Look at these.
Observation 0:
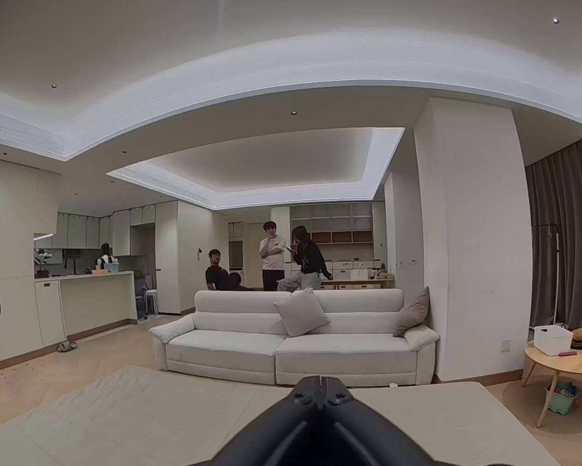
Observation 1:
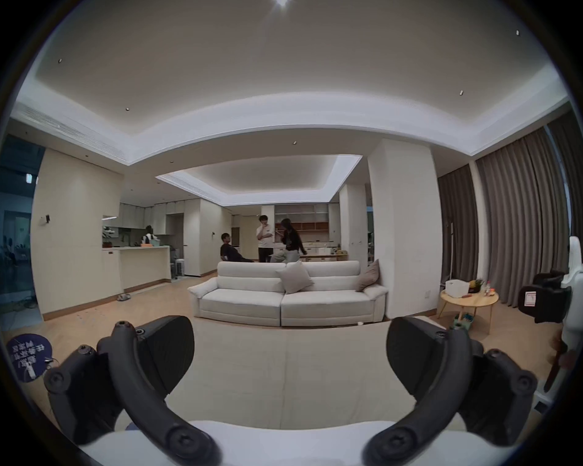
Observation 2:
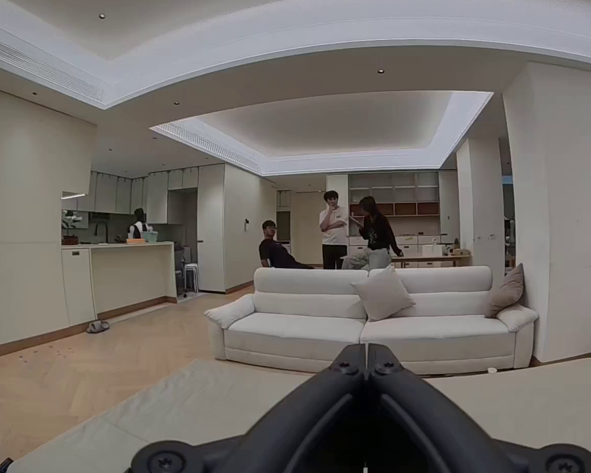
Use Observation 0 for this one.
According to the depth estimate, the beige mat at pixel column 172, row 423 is 77cm from the camera.
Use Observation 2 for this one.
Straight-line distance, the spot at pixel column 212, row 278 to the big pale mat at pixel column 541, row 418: 528cm.
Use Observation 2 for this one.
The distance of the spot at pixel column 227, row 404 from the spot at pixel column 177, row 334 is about 241cm.
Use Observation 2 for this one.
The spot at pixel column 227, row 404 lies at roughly 100cm from the camera.
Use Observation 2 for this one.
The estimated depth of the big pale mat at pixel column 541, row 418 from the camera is 57cm.
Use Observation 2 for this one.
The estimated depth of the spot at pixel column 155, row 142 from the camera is 382cm.
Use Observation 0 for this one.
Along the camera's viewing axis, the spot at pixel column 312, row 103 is 207cm out.
